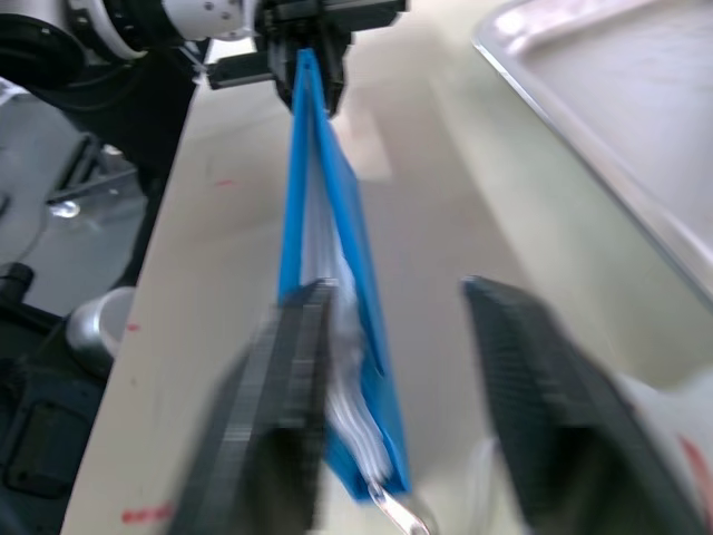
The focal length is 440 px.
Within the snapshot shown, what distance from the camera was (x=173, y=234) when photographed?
0.928ft

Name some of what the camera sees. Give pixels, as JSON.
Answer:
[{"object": "pack", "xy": [334, 212]}]

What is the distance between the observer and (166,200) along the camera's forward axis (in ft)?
1.011

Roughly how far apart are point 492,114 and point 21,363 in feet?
1.198

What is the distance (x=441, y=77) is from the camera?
311 millimetres

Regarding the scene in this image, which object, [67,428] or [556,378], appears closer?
[556,378]

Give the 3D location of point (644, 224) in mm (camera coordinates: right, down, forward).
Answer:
(123, -18, 187)

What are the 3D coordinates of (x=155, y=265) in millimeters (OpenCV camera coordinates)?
(-124, 0, 267)

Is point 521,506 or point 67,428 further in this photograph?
point 67,428

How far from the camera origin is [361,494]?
0.471ft

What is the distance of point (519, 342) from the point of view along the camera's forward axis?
0.231 ft

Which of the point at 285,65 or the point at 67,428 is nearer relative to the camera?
the point at 285,65

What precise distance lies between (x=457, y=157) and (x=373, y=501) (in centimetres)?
18.3

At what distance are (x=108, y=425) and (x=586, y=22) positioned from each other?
1.207 ft

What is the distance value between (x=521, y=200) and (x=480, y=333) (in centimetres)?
14.9

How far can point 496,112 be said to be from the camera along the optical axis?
0.889 feet

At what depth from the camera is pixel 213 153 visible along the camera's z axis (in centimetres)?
33.2

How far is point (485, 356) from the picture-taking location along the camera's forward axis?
8.6cm
